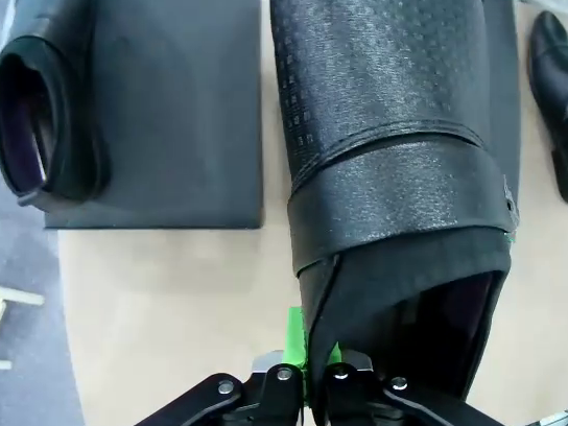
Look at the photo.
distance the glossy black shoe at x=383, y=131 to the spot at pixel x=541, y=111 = 17.6 inches
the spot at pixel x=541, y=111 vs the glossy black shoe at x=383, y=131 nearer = the glossy black shoe at x=383, y=131
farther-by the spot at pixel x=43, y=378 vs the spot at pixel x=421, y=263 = 43.7 inches
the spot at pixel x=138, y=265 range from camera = 14.8 inches
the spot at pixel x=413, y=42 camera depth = 3.6 inches
